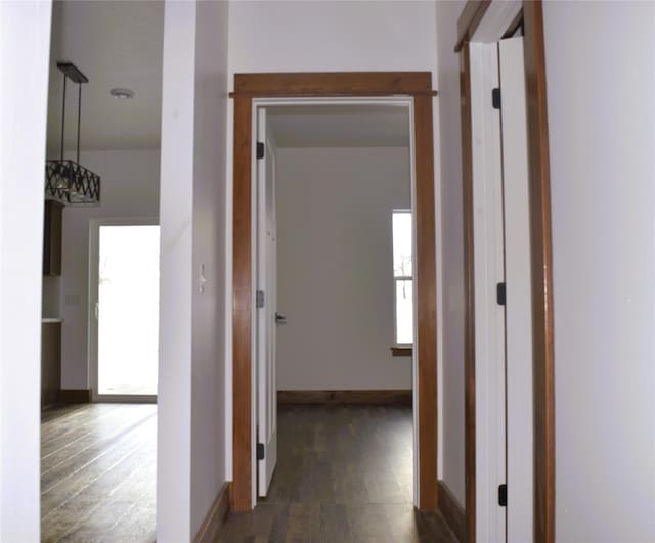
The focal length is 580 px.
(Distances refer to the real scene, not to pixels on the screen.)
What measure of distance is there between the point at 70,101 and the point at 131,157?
1.64m

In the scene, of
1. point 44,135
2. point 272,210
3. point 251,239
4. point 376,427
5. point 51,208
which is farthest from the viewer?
point 51,208

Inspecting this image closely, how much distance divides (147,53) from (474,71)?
2.34 meters

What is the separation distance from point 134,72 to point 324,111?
5.10 feet

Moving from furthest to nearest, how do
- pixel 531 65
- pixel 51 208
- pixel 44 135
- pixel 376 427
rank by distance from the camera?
pixel 51 208, pixel 376 427, pixel 531 65, pixel 44 135

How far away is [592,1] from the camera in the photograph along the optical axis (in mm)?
1247

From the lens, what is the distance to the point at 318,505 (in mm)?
2877

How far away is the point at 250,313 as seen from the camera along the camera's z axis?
2879 millimetres

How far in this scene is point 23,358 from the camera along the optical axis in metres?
0.55

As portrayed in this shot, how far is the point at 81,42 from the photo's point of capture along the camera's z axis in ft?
11.6

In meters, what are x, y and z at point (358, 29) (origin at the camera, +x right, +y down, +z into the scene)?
(0.16, -1.24, 2.96)

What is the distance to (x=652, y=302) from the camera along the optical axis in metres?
1.03

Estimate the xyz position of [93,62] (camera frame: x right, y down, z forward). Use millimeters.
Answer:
(-1568, -1400, 3869)

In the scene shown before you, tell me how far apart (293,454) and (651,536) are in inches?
121

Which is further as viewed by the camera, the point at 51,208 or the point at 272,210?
the point at 51,208

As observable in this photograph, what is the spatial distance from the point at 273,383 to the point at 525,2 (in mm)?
2529

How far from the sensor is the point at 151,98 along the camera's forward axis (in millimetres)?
4625

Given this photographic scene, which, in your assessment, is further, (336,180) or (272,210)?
(336,180)

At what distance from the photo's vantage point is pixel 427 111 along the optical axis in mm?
2900

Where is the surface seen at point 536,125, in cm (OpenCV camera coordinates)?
(56, -39, 155)

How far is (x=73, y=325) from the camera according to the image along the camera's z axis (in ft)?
20.1

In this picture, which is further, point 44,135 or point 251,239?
point 251,239

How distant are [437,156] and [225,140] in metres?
1.06
